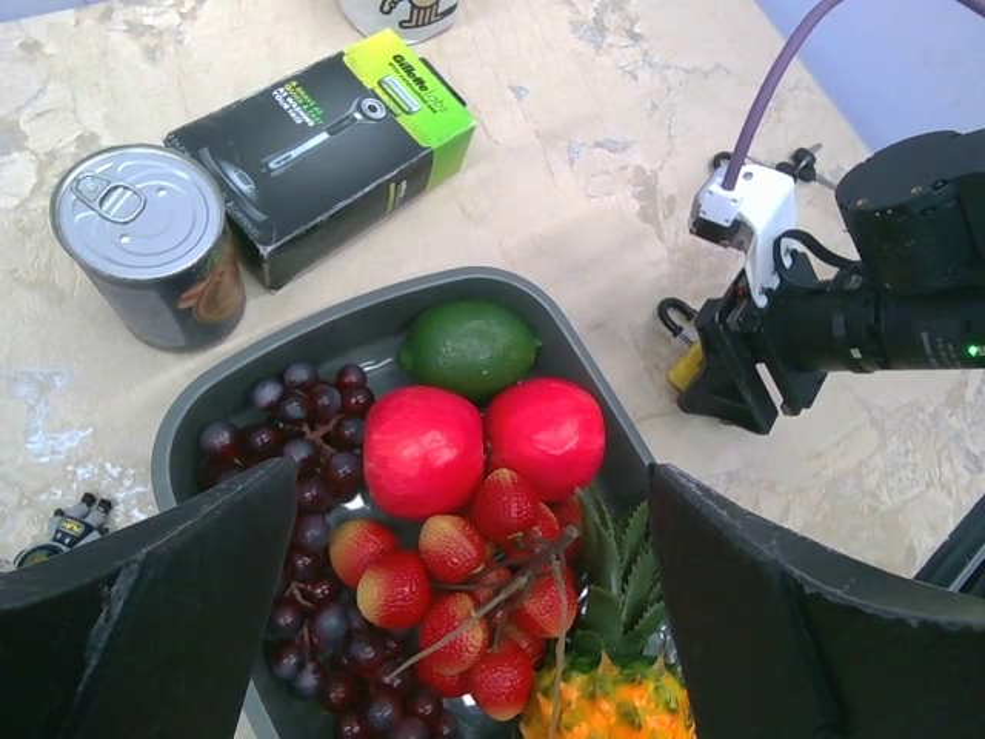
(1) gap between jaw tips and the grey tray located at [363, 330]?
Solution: 245 millimeters.
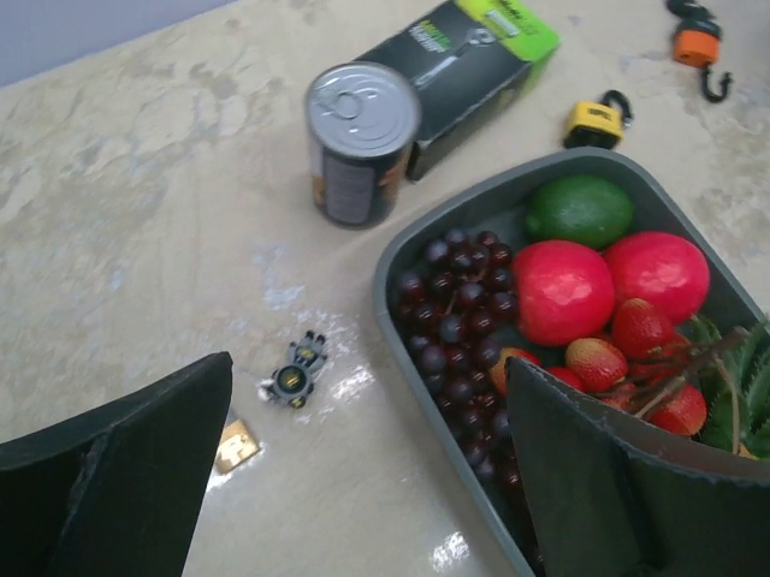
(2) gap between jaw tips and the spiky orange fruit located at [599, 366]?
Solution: 217 millimeters.
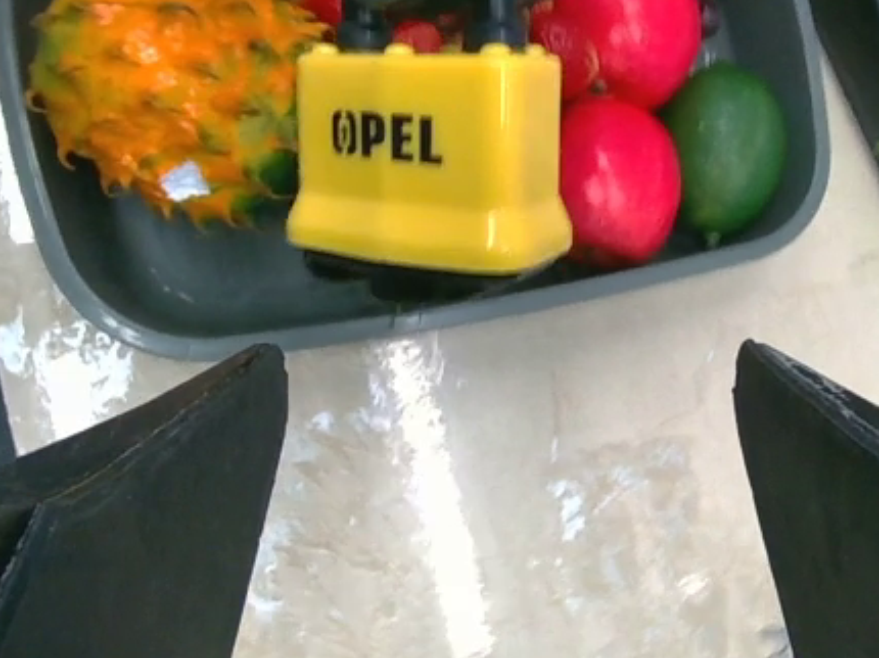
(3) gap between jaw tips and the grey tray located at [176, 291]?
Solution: 252 millimeters.
